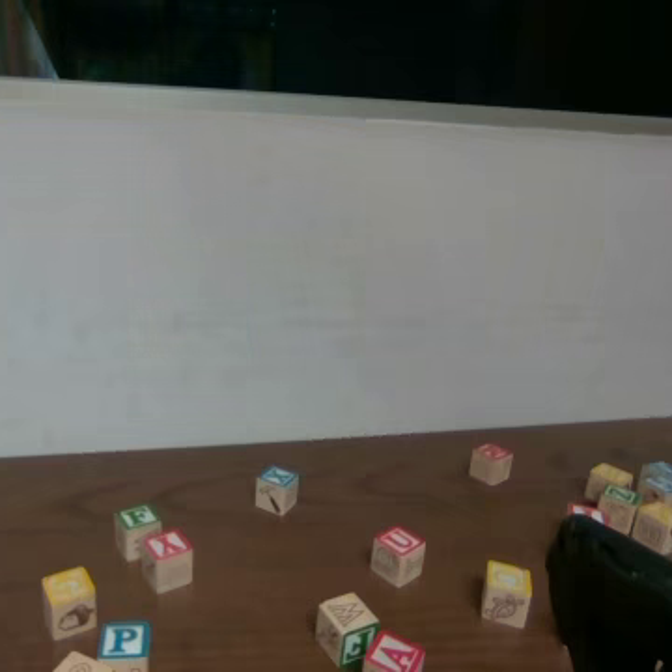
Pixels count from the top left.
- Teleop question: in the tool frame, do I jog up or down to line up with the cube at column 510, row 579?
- In gripper coordinates, the vertical direction toward the cube at column 510, row 579 is down.
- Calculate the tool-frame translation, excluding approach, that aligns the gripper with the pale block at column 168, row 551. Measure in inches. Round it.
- The move is 2 inches left and 11 inches down.
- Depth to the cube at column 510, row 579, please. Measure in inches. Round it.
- The camera is 17 inches from the cube at column 510, row 579.
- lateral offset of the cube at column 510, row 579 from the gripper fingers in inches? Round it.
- Something like 7 inches right.
